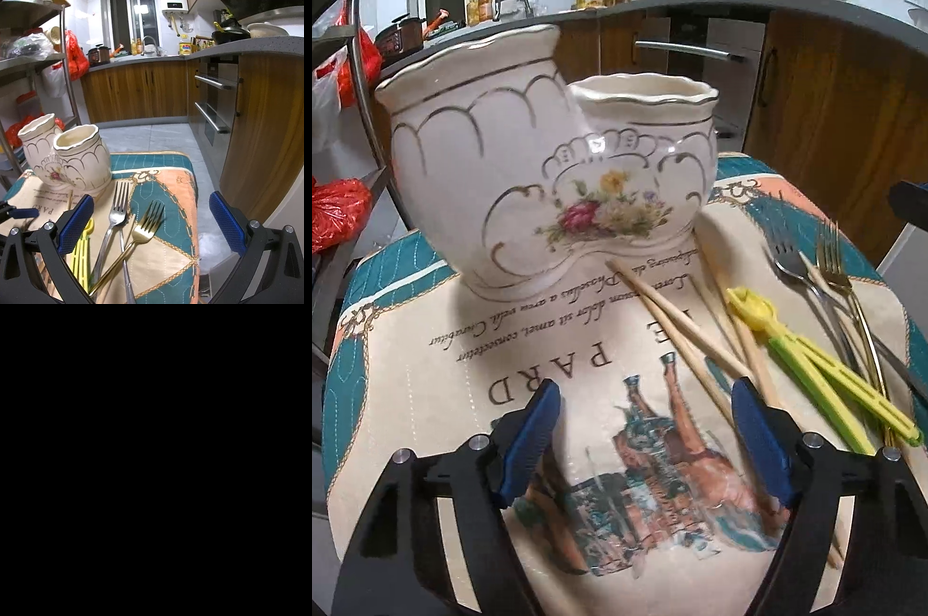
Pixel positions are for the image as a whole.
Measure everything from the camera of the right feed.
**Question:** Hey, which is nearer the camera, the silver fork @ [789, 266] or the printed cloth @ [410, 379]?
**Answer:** The printed cloth

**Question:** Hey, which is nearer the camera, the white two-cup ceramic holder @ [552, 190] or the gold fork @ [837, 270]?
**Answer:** The white two-cup ceramic holder

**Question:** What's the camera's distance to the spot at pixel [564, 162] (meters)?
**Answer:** Around 0.108 meters

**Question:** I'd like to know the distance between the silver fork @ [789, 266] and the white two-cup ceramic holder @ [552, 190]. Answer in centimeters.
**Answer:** Around 14.4 centimeters

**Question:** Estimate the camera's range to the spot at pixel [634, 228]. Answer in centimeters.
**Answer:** Around 15.1 centimeters

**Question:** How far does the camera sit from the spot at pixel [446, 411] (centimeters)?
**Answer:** Around 11.9 centimeters

